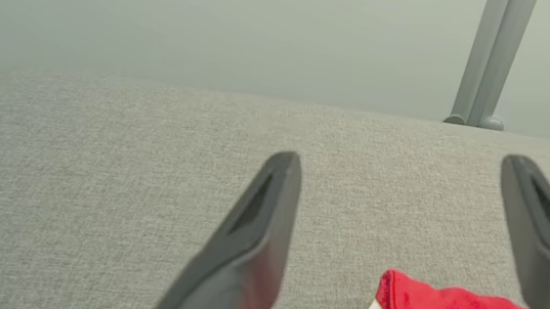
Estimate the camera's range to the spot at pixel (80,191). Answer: About 30.3 centimeters.
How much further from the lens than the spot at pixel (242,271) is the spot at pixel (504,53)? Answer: About 61.3 centimeters.
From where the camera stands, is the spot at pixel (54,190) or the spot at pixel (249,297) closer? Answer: The spot at pixel (249,297).
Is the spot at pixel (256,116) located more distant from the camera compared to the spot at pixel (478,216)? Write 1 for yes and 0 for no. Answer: 1
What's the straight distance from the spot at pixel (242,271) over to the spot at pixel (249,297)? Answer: About 0.5 centimeters.
